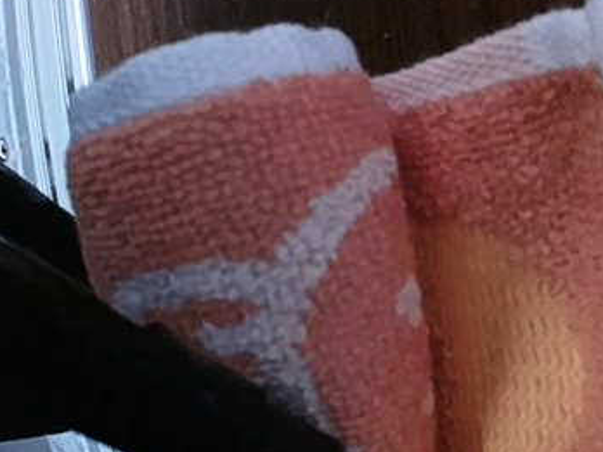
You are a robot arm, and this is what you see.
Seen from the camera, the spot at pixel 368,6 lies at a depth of 0.088 metres.
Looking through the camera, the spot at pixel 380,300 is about 0.062 metres away.
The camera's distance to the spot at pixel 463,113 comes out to 0.067 metres.
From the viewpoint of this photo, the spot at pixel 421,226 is 0.072 metres away.
